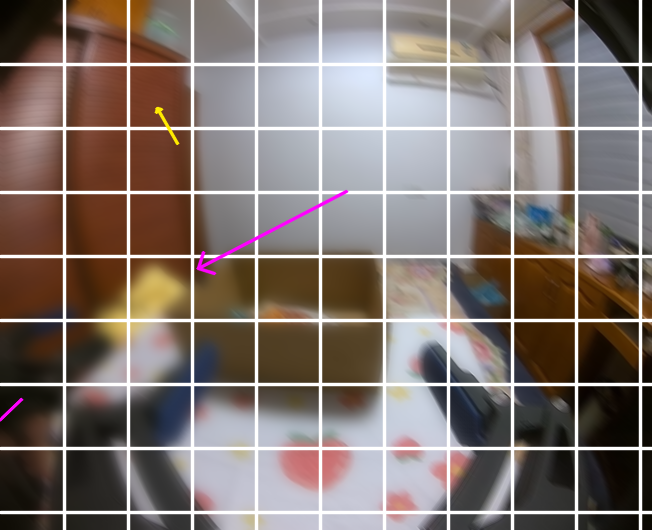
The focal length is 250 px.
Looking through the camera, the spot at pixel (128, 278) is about 32.9 inches away.
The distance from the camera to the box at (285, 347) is 11.3 inches.
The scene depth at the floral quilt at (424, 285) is 48.6 inches.
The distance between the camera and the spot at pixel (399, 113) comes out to 67.8 inches.
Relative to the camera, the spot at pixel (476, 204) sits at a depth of 72.2 inches.
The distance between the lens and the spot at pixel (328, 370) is 11.7 inches.
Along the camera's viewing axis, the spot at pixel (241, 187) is 84.1 inches out.
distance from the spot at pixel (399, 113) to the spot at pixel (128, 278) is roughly 85.7 inches
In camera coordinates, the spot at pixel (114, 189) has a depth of 28.3 inches.
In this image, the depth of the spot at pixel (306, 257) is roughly 19.3 inches.
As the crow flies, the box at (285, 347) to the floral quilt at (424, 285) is 43.9 inches.
